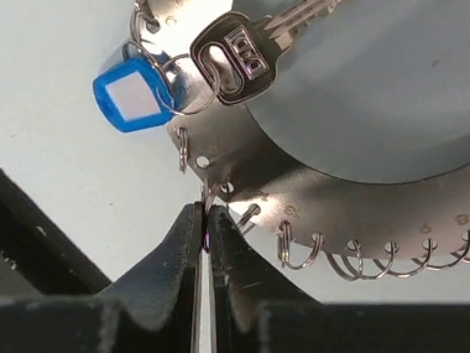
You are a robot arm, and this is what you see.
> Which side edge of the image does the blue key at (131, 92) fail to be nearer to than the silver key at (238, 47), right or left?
right
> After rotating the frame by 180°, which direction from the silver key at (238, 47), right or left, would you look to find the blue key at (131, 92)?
right
